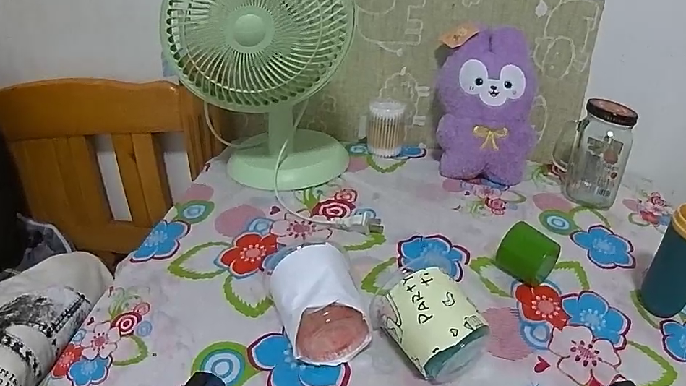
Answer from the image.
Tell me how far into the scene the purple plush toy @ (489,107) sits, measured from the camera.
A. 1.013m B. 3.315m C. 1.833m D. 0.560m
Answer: D
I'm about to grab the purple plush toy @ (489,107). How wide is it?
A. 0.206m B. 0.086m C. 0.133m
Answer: C
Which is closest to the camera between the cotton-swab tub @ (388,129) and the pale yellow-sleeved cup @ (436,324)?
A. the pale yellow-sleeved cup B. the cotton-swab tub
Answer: A
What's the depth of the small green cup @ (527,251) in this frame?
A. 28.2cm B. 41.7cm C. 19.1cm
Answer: B
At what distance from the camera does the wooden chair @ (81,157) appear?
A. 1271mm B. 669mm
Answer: B
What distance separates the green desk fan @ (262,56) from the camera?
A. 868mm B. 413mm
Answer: B
